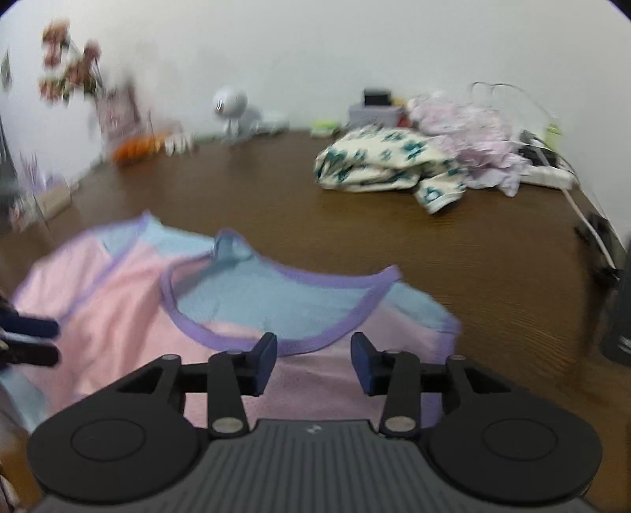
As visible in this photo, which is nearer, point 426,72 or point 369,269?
point 369,269

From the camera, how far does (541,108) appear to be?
15.41 inches

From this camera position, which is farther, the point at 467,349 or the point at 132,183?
the point at 132,183

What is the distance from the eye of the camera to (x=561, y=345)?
0.528ft

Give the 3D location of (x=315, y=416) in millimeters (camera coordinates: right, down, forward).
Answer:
(-1, 83, 152)

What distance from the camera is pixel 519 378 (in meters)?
0.151

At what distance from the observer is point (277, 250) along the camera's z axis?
0.279 meters

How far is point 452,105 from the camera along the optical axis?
0.389 m

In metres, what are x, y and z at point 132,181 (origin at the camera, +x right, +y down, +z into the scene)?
(-0.402, -0.191, 0.528)

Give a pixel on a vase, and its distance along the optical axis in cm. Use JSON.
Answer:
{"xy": [119, 117], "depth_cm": 69.9}

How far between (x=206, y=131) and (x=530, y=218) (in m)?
0.813

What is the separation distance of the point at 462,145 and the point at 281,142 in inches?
14.49

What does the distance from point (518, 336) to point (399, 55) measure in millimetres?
563

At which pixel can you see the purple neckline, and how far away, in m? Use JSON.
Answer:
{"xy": [316, 343], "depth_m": 0.188}

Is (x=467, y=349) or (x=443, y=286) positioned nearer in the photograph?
(x=467, y=349)

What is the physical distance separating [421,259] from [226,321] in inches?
6.76

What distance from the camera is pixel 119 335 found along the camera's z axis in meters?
0.201

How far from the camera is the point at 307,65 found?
54.4cm

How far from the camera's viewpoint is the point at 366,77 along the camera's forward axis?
0.523 meters
